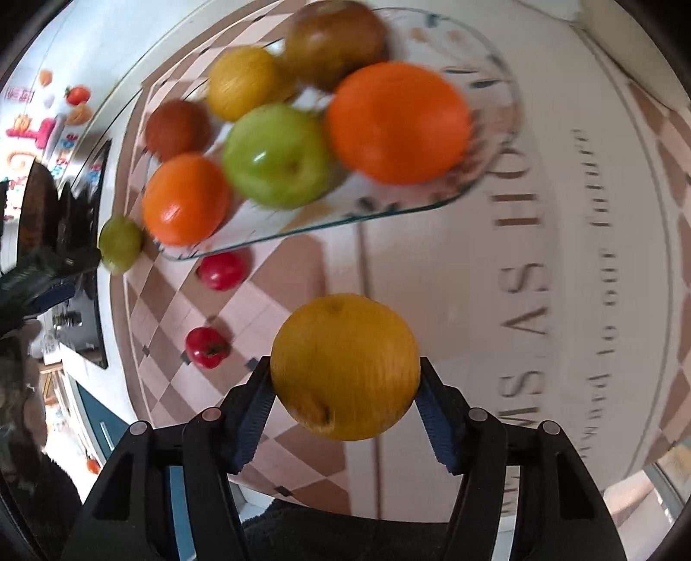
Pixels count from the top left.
<question>How far away does the dark reddish-brown round fruit located at (x=177, y=130) sit from the point where this was shot? Measure in centimetres. Answer in JSON.</question>
<answer>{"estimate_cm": 13.5}</answer>
<question>How far away does the yellow lemon-like fruit located at (x=246, y=82) sit from the point where this was shot? Measure in centimetres. Answer in JSON.</question>
<answer>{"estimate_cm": 10.7}</answer>
<question>How far away does the surface at (x=247, y=430) sit from the point where this was shot? Measure in centimetres. Answer in JSON.</question>
<answer>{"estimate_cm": 7.1}</answer>
<question>How far away does the large yellow round fruit located at (x=345, y=367) sit from the point where this was shot? Measure in centimetres. Answer in JSON.</question>
<answer>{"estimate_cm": 8.1}</answer>
<question>How far away does the green apple located at (x=276, y=156) sit from the point where this was shot? Measure in centimetres. Answer in JSON.</question>
<answer>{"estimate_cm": 9.8}</answer>
<question>How far away does the brown-and-cream checkered mat located at (x=267, y=319) sit from the point where this was shot? Measure in centimetres. Answer in JSON.</question>
<answer>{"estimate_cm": 17.0}</answer>
